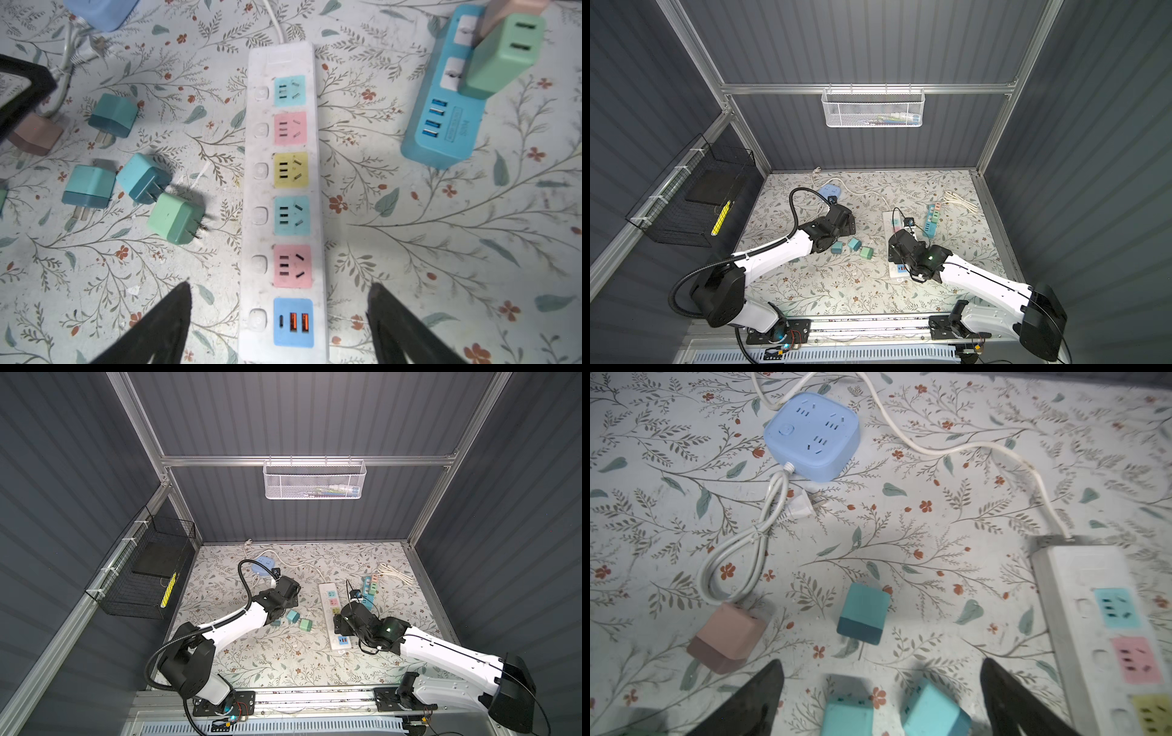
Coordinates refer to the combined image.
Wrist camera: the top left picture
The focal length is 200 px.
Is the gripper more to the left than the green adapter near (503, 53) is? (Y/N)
Y
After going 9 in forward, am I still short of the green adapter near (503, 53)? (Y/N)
N
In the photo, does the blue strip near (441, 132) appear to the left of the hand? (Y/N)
N
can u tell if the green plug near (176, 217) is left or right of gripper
Left
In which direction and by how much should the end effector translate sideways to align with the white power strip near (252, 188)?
2.6 cm left
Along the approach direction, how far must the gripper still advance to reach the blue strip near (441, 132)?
~12.2 cm
